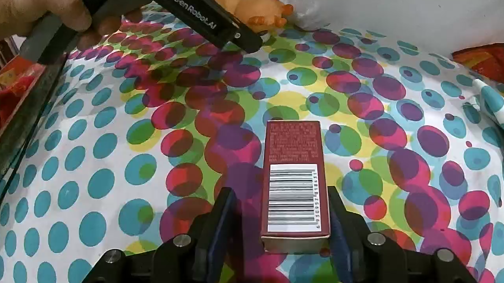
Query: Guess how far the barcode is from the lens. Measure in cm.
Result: 10
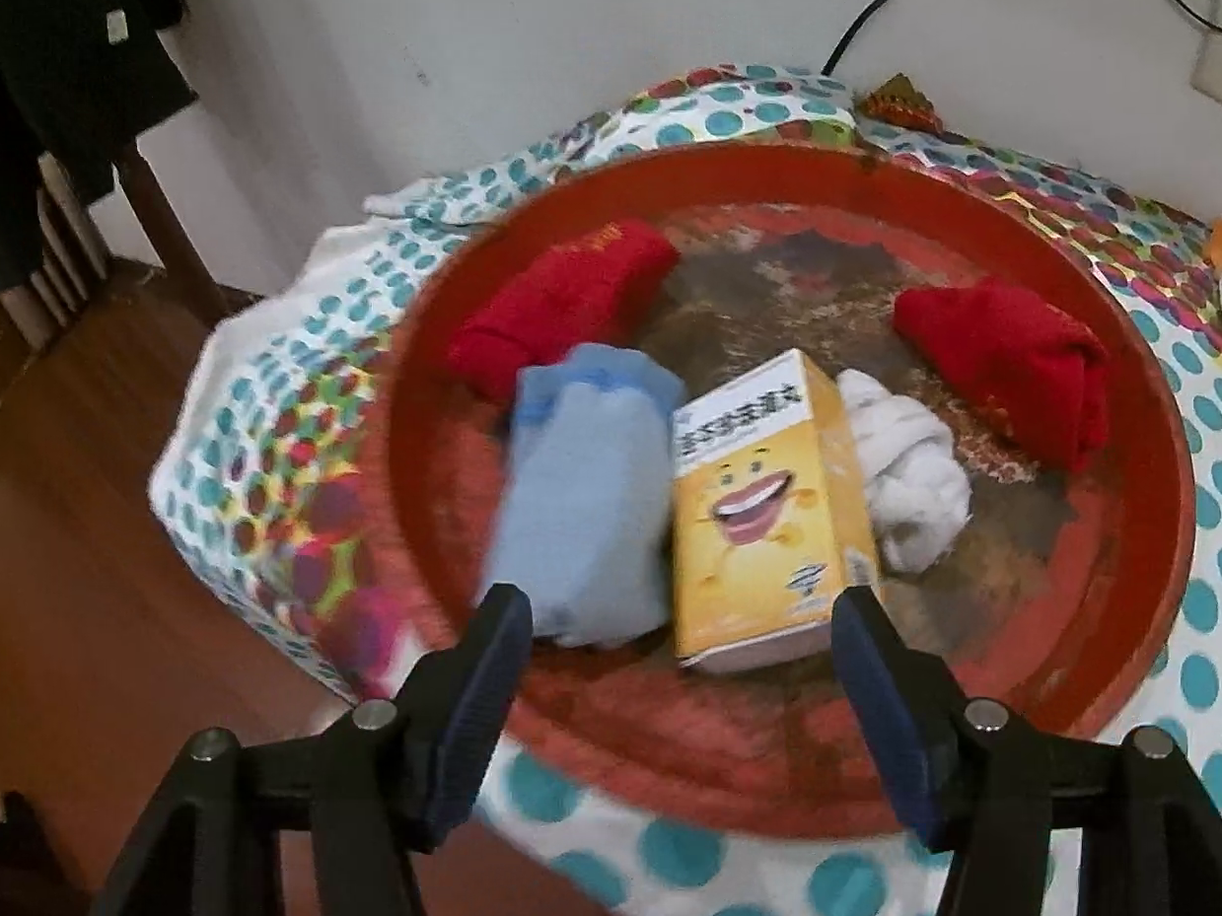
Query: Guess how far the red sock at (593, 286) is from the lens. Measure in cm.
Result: 22
